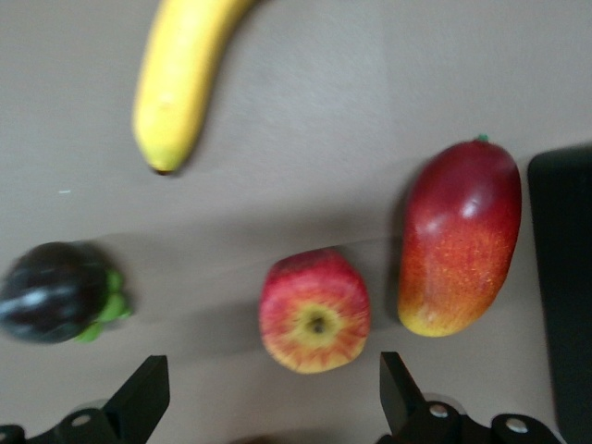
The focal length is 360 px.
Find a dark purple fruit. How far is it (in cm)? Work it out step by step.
Location: (55, 290)
Edge pixels: (66, 242), (66, 340)
Size in pixels = 340 - 242 = 98 px
Actual size: about 6.0 cm
Distance from the camera = focal length * actual size / size in pixels = 360 * 6.0 / 98 = 22.0 cm
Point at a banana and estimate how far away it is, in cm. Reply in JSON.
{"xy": [179, 79], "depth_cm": 19.5}
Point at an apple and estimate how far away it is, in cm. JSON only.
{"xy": [314, 310], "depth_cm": 19.3}
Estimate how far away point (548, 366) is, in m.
0.26
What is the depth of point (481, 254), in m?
0.19
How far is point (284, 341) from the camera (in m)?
0.19
